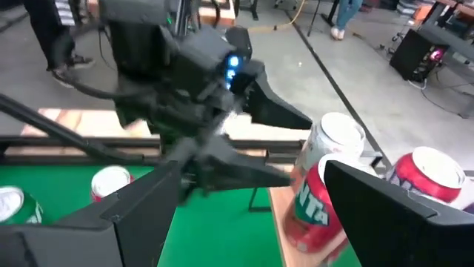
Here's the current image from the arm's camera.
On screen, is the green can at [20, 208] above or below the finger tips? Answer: Below
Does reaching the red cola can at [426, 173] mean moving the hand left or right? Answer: Right
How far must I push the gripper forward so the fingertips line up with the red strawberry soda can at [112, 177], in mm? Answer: 222 mm
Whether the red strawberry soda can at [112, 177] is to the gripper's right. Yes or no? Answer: No
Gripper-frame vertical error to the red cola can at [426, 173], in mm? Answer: Down 77 mm
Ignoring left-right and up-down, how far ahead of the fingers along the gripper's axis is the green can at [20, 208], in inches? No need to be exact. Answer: 6 in
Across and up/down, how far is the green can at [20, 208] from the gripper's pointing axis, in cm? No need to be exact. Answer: Left 30 cm and down 15 cm
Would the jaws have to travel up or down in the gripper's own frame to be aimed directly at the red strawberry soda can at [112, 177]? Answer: Down
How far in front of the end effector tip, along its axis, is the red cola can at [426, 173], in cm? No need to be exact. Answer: 13 cm
